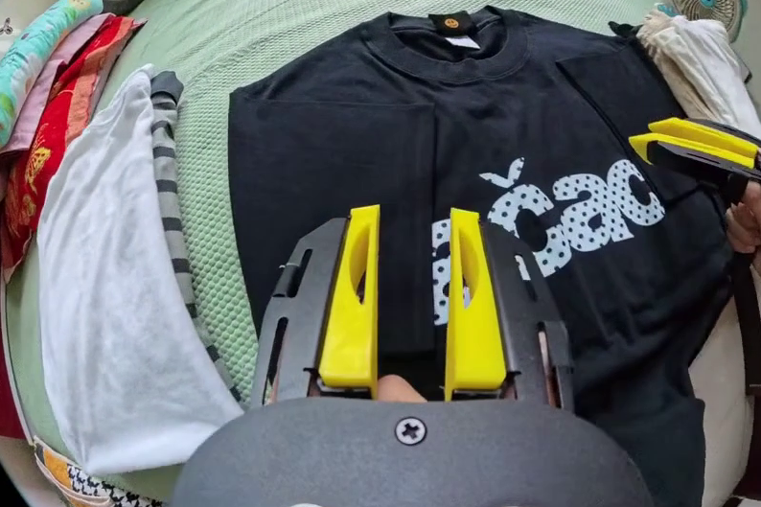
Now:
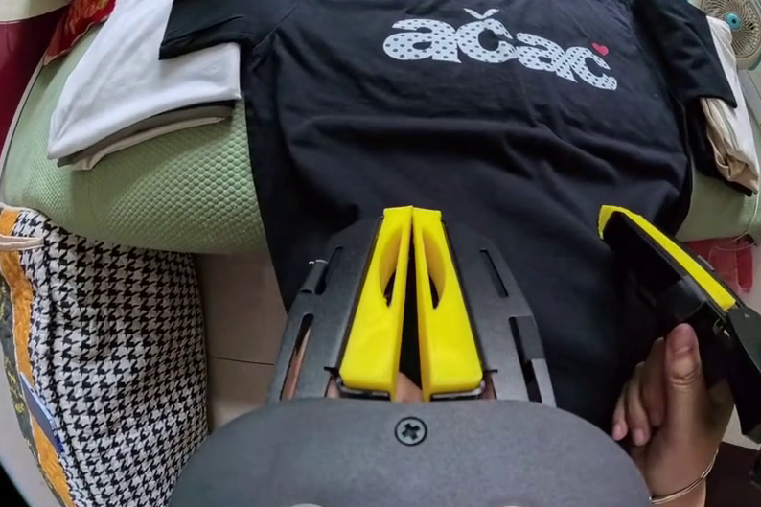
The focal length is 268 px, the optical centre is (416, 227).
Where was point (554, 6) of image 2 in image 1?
[570, 100]
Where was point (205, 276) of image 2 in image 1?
hidden
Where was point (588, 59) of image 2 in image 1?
[630, 179]
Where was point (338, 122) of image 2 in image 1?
hidden
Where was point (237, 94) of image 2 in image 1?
hidden
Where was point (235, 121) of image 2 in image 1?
hidden
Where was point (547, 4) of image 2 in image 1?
[562, 102]
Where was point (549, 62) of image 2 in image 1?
[600, 223]
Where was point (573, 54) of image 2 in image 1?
[615, 180]
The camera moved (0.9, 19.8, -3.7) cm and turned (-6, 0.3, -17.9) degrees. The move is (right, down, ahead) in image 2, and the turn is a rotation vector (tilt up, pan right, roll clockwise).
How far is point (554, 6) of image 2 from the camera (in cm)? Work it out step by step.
In image 1: (570, 100)
Lens distortion: too large to triangulate
Depth by eye ≈ 26.1 cm
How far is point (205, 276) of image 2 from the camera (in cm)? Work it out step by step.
In image 1: hidden, so can't triangulate
Depth by eye ≈ 53.1 cm
